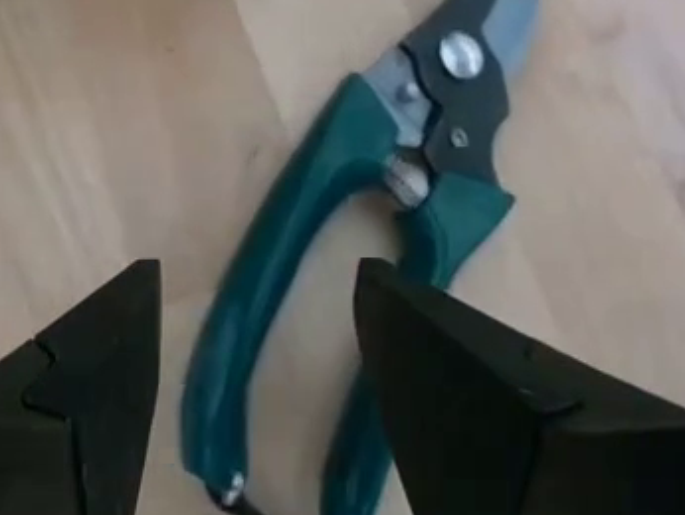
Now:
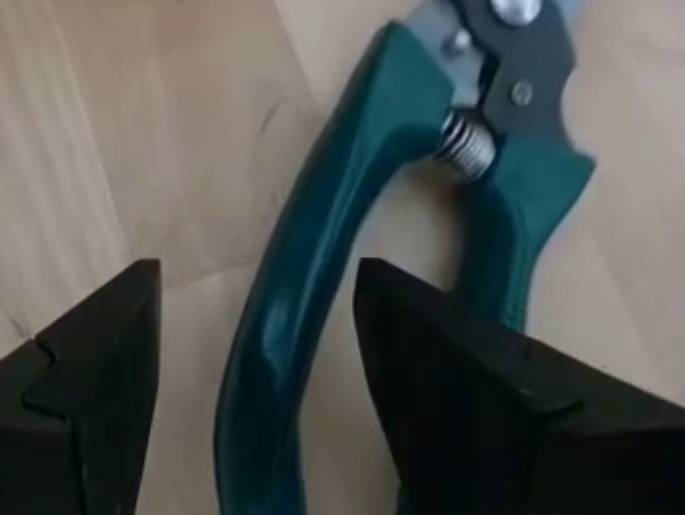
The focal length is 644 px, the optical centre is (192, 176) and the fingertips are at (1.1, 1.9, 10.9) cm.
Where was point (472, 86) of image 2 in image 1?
[417, 128]
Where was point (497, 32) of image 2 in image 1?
[444, 84]
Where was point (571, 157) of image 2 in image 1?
[494, 193]
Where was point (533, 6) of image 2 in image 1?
[477, 62]
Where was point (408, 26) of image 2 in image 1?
[366, 77]
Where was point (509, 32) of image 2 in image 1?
[454, 84]
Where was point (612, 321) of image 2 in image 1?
[537, 320]
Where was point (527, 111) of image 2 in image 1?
[462, 153]
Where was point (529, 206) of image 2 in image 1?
[453, 232]
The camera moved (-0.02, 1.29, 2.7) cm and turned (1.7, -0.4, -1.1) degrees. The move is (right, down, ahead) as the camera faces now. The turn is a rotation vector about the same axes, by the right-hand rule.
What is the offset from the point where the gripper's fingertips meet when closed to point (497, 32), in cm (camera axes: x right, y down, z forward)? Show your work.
In image 1: (444, 84)
Lens distortion: small
Corrected for the turn = (444, 84) rotated by (-1.7, 0.4, 1.1) degrees = (450, 108)
Shift in y = 108 - 32 = 76 px
Pixels from centre = 108 - 176 = -68 px
Depth = (focal length * move down - pixels from centre * move ahead) / shift = (644 * 1.29 - (-68) * 2.7) / 76 = (830.76 - (-183.6)) / 76 = 1014.36 / 76 = 13.3 cm
Right of the camera = (x - centre x) * depth / focal length = (497 - 192) * 13.3 / 644 = 6.3 cm
Down from the camera = (y - centre y) * depth / focal length = (32 - 176) * 13.3 / 644 = -3.0 cm
Offset = (right, down, depth) - fingertips = (6.3, -3.0, 13.3) - (1.1, 1.9, 10.9) = (5.2, -4.9, 2.4) cm
Between the fingers? no
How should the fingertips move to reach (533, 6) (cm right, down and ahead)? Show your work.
In image 1: (477, 62)
Lens distortion: small
Corrected for the turn = (477, 62) rotated by (-1.7, 0.4, 1.1) degrees = (483, 87)
Shift in y = 87 - 6 = 81 px
Pixels from centre = 87 - 176 = -89 px
Depth = (focal length * move down - pixels from centre * move ahead) / shift = (644 * 1.29 - (-89) * 2.7) / 81 = (830.76 - (-240.3)) / 81 = 1071.06 / 81 = 13.2 cm
Right of the camera = (x - centre x) * depth / focal length = (533 - 192) * 13.2 / 644 = 7.0 cm
Down from the camera = (y - centre y) * depth / focal length = (6 - 176) * 13.2 / 644 = -3.5 cm
Offset = (right, down, depth) - fingertips = (7.0, -3.5, 13.2) - (1.1, 1.9, 10.9) = (5.9, -5.4, 2.3) cm
Between the fingers? no
